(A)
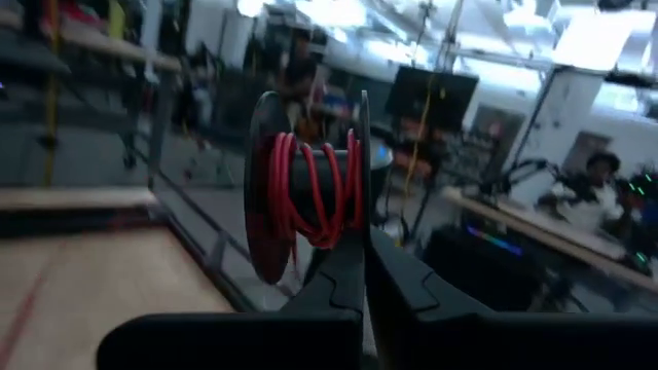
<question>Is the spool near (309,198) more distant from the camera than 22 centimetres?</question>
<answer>no</answer>
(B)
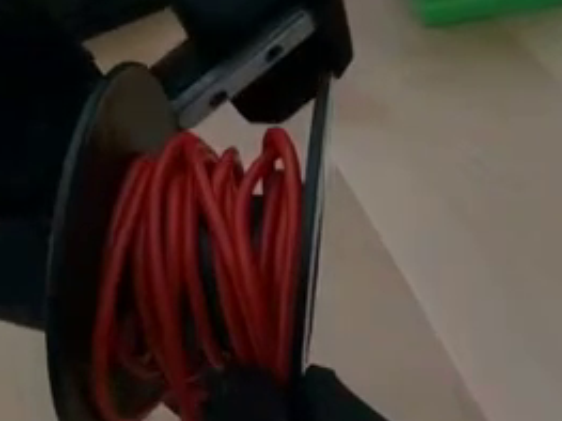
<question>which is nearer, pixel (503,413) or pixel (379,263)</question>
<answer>pixel (503,413)</answer>
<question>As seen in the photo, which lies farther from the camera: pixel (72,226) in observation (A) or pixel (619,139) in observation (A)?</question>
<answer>pixel (619,139) in observation (A)</answer>
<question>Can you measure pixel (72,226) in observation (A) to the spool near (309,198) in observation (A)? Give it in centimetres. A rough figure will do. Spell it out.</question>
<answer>sixty centimetres</answer>
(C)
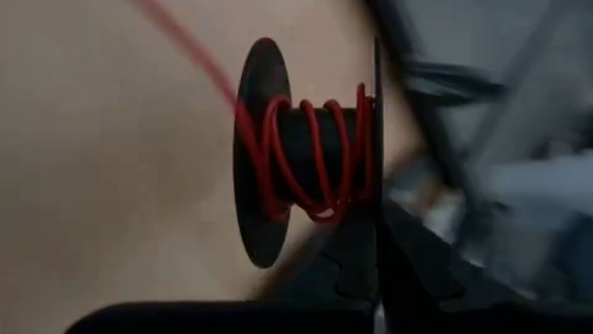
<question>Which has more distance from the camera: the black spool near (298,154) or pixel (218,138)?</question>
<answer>pixel (218,138)</answer>
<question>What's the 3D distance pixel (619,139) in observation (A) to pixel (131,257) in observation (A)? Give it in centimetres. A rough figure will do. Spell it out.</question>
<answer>four hundred thirty-five centimetres</answer>
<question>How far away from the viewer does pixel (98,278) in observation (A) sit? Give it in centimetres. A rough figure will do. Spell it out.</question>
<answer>forty-seven centimetres</answer>
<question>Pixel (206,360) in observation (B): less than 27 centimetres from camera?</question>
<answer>yes</answer>
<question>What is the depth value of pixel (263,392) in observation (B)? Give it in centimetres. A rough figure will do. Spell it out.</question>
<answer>nine centimetres</answer>
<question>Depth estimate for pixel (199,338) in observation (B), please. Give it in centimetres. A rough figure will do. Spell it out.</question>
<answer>twelve centimetres</answer>
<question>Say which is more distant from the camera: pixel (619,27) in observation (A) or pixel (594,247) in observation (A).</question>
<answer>pixel (619,27) in observation (A)</answer>
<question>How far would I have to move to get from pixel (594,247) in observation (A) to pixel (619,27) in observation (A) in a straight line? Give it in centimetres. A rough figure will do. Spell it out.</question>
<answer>two hundred ninety centimetres</answer>
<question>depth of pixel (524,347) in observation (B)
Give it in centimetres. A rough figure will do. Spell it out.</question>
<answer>thirty centimetres</answer>
